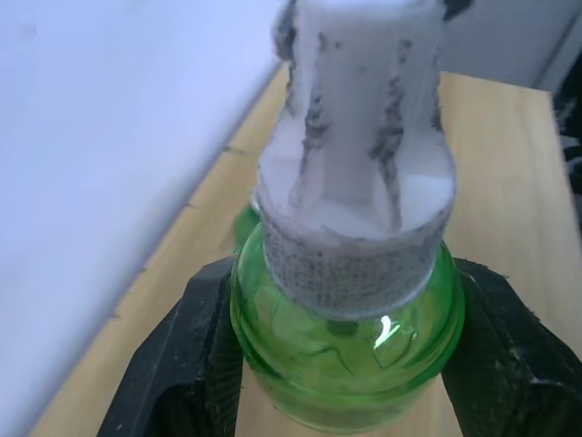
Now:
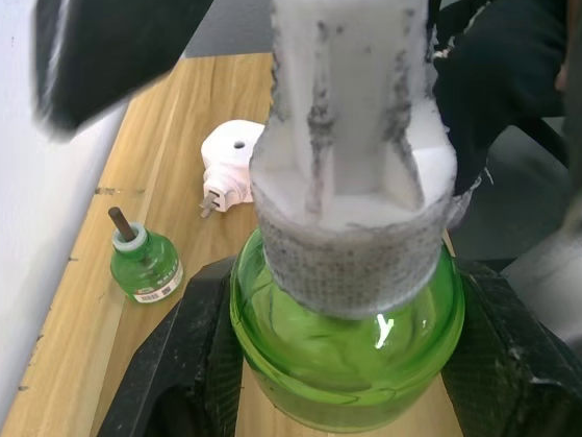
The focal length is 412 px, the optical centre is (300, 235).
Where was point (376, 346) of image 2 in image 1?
moved
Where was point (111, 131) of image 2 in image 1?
[250, 99]
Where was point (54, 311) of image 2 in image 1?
[163, 249]
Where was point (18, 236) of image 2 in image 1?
[152, 168]
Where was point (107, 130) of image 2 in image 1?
[247, 96]
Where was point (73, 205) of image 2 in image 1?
[201, 157]
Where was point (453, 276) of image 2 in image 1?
on the gripper
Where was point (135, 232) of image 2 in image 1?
hidden
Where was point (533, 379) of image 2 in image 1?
on the gripper
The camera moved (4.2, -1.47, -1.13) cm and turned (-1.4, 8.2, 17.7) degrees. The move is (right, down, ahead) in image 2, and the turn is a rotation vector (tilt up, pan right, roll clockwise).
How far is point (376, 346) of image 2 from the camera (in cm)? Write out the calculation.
In image 1: it moved, so can't triangulate
Depth by eye: about 6.4 cm
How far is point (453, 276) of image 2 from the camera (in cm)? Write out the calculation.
In image 1: it moves with the camera, so can't triangulate
Depth by eye: about 7.2 cm
